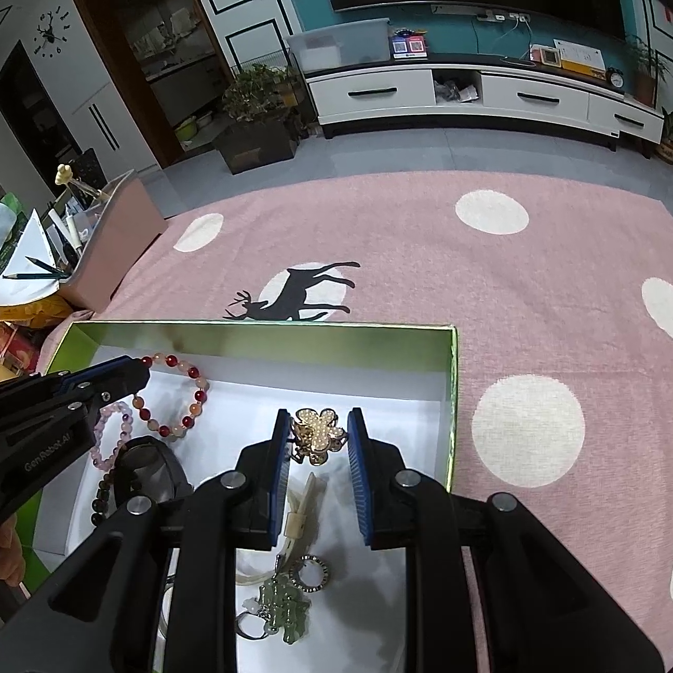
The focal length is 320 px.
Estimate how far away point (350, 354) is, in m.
0.15
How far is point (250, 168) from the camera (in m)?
1.50
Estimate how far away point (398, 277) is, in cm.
23.6
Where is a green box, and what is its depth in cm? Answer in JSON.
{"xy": [264, 335], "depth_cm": 15.0}
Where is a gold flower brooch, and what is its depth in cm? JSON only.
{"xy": [319, 433], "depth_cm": 12.0}
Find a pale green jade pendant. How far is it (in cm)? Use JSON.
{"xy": [282, 610], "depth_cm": 11.9}
